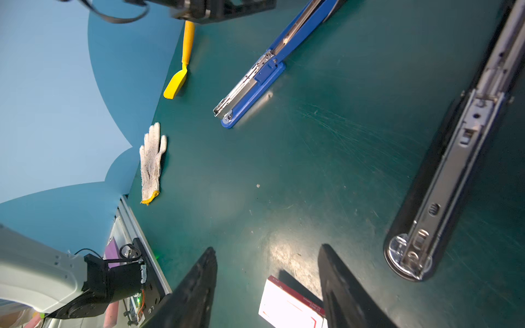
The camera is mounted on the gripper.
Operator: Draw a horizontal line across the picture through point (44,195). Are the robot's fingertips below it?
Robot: yes
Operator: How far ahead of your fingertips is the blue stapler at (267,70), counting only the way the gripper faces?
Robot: around 24.3 cm
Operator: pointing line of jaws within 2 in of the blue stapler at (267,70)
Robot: no
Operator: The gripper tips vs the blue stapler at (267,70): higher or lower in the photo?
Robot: lower
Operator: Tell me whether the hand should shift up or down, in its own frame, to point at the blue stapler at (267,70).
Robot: up
